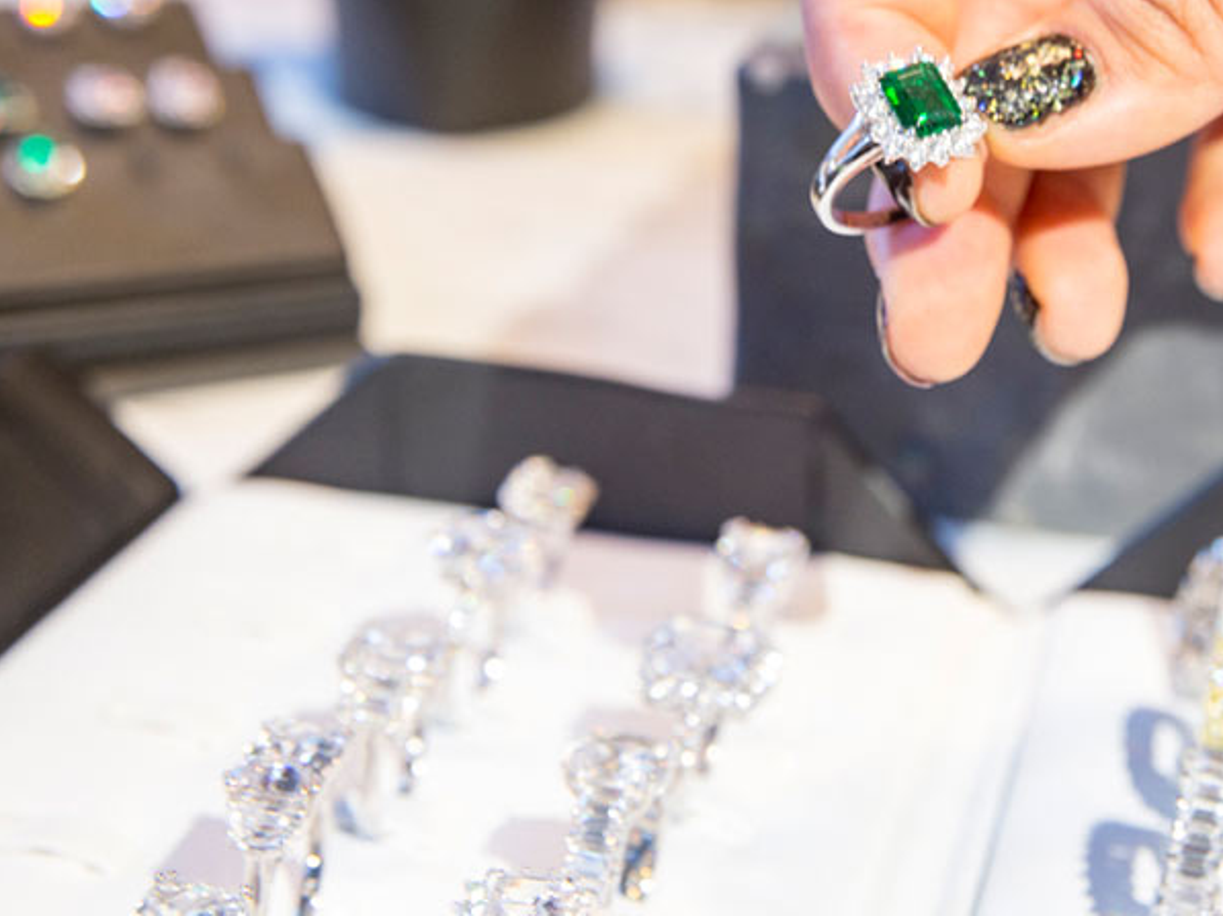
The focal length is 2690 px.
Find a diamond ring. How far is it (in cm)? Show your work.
Pixel: (386, 712)
Edge pixels: (365, 835), (406, 615)
Span in pixels = sqrt((406 - 365)**2 + (835 - 615)**2) = 224 px
Real span ~ 2.4 cm
Distance from the camera = focal length * real span / span in pixels = 2690 * 2.4 / 224 = 28.8 cm
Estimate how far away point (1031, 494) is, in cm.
38.4
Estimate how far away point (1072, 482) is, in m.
0.38
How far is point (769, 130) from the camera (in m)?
0.37
